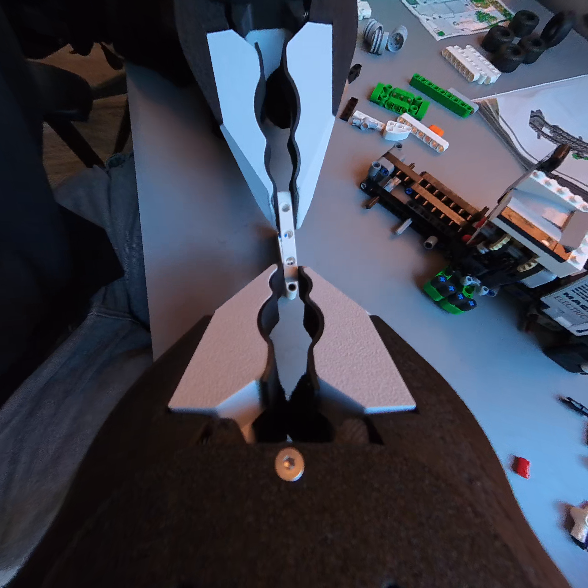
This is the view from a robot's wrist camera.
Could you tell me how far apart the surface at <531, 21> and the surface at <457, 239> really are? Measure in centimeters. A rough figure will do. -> 35 centimeters
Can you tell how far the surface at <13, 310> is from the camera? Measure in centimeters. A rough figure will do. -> 20 centimeters
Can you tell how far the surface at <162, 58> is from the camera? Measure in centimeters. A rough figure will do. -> 23 centimeters
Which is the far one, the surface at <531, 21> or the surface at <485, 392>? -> The surface at <531, 21>
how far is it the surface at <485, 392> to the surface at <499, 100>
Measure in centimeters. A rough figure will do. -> 29 centimeters
